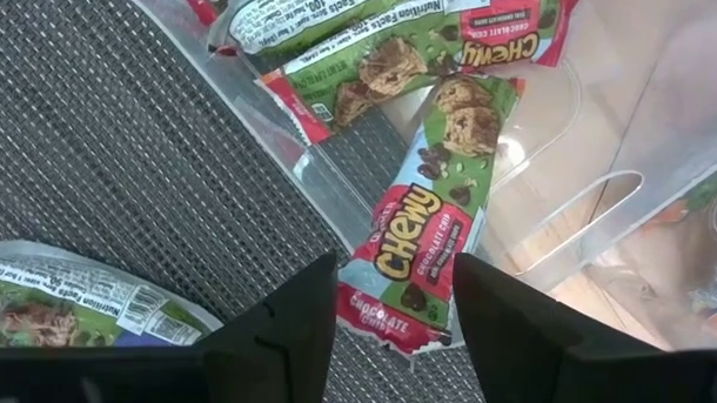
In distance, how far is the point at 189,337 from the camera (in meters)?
0.187

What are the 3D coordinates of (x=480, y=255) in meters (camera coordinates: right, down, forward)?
(0.065, 0.029, 0.203)

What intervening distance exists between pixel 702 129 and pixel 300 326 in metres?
0.224

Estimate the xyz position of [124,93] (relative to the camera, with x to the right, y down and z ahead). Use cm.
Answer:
(-11.8, -5.5, 19.2)

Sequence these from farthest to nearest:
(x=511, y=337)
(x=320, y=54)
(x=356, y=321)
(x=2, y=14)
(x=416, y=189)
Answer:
(x=2, y=14) > (x=320, y=54) > (x=416, y=189) > (x=356, y=321) > (x=511, y=337)

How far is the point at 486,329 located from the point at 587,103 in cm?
15.3

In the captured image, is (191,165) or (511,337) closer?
(511,337)

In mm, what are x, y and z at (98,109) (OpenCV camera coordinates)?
(-133, -47, 194)

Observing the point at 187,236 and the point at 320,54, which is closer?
the point at 320,54

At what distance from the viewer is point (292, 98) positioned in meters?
0.166

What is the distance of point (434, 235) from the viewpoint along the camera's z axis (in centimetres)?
11.6

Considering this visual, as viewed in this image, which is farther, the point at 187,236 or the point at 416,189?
the point at 187,236

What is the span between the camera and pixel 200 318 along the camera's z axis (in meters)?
0.195

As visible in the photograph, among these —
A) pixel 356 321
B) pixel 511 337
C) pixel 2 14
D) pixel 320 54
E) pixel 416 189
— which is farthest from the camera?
pixel 2 14

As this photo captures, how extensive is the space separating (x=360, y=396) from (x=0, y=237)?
0.219 meters

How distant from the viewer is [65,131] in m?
0.196

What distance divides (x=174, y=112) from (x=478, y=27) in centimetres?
15.0

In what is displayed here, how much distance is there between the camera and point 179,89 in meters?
0.191

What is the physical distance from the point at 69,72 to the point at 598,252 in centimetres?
28.8

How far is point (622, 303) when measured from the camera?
20.6 cm

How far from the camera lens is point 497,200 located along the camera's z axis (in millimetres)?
197

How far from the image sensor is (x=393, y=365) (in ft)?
0.717

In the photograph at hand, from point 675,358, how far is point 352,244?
0.546 feet
